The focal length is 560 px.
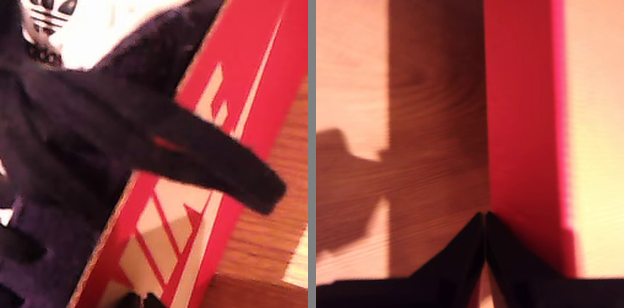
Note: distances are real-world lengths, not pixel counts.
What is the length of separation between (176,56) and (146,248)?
4.3 centimetres

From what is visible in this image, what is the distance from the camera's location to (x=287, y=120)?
0.195 meters

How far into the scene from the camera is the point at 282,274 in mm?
179

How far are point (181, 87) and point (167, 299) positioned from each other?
2.55 inches

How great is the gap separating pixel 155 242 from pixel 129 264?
0.011 meters

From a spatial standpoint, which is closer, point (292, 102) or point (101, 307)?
point (101, 307)

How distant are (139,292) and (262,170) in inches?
1.62

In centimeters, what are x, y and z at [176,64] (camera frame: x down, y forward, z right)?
(-1.9, 11.7, 0.5)

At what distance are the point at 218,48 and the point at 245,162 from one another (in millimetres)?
26

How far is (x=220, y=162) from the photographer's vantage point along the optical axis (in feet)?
0.363

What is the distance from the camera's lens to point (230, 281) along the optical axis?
0.185m

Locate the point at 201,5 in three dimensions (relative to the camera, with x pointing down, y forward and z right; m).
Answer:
(-0.031, 0.119, 0.010)

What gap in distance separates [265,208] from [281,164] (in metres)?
0.076

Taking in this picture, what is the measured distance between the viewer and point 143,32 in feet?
0.391

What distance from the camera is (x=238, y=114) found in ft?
0.482

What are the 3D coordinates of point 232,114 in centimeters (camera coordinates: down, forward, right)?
(-1.0, 14.3, 2.0)

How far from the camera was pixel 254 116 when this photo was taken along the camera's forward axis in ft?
0.525

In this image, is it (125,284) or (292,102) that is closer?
(125,284)

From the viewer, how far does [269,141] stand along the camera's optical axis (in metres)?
0.185

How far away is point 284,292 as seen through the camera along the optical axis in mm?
177
